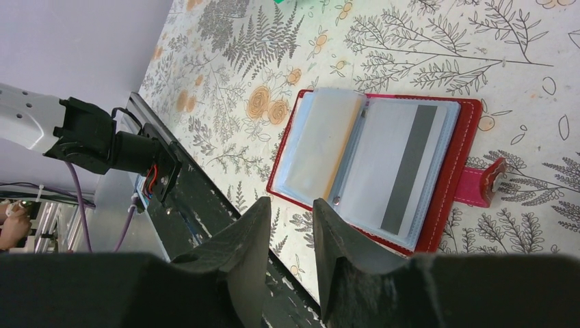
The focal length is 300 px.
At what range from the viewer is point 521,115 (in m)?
0.163

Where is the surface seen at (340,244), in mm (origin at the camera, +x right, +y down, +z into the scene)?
(14, 22, 86)

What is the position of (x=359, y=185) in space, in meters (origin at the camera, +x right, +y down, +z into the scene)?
(0.048, 0.013, 0.214)

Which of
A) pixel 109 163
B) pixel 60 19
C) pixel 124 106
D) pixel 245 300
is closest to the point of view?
pixel 245 300

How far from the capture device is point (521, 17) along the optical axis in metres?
0.173

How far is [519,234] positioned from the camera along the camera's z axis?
0.153 metres

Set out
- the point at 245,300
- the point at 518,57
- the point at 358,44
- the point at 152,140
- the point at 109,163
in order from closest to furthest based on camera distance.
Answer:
the point at 245,300 → the point at 518,57 → the point at 358,44 → the point at 109,163 → the point at 152,140

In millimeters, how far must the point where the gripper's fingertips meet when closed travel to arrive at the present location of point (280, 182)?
121

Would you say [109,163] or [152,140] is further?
[152,140]

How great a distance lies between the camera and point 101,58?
2.135 ft

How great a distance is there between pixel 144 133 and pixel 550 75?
1.914 feet

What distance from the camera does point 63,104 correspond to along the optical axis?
0.392 metres

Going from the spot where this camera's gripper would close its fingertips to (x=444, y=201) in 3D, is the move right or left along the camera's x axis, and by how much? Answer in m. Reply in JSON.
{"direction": "right", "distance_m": 0.092}

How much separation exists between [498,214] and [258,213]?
13.4 cm

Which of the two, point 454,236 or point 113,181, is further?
point 113,181

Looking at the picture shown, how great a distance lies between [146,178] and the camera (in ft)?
1.659

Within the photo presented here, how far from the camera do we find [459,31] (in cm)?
19.6

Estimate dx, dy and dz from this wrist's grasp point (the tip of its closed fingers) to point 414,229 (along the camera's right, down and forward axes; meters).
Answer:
(0.075, 0.020, 0.031)

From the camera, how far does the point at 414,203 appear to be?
0.184 m

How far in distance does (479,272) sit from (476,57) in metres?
0.199

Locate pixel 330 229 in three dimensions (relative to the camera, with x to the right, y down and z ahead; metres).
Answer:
(0.012, 0.021, 0.098)

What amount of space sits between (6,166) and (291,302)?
73.1 centimetres

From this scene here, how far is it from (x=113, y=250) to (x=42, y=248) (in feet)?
2.659

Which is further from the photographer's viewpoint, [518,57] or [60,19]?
[60,19]

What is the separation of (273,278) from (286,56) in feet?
0.747

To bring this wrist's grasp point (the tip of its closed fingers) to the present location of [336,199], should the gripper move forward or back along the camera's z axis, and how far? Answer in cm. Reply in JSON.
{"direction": "forward", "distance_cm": 7.5}

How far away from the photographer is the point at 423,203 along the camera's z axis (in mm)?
180
